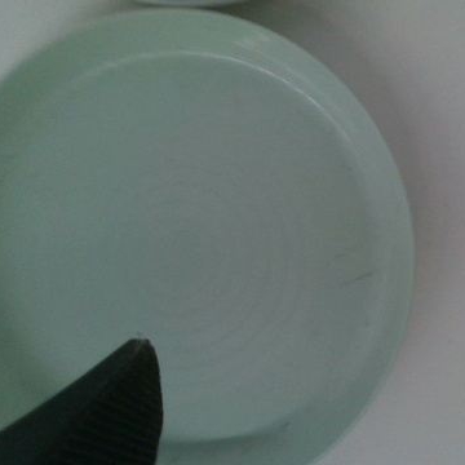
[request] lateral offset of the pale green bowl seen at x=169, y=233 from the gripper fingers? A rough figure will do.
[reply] Left by 0.06 m
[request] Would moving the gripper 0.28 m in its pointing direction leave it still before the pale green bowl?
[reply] No
